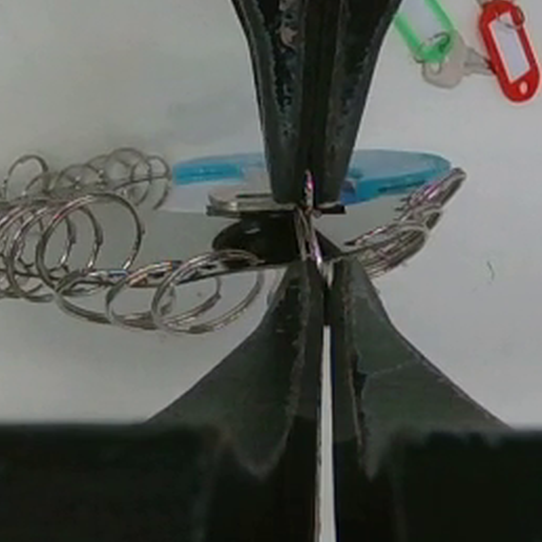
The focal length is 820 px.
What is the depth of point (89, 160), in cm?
29.5
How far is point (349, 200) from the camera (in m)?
0.162
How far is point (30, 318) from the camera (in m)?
0.290
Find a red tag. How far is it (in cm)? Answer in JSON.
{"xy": [511, 53], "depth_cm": 37.0}
